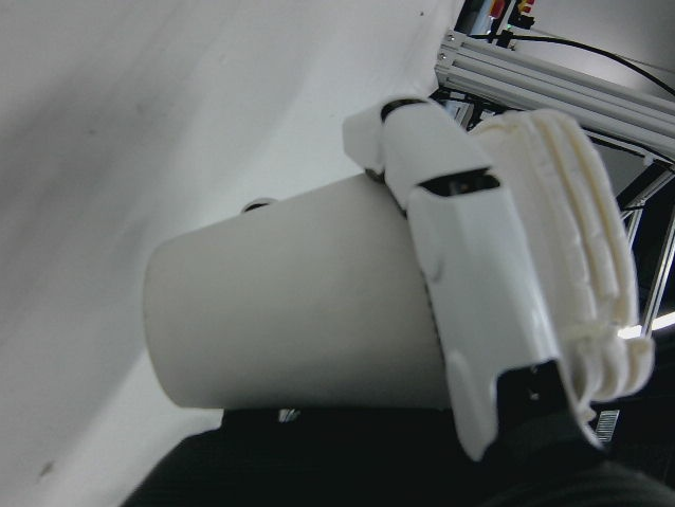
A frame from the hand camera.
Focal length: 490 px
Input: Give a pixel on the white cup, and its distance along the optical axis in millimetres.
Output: (285, 318), 100 millimeters
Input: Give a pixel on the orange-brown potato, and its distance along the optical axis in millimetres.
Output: orange-brown potato not visible
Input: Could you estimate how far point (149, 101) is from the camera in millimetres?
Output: 152 millimeters
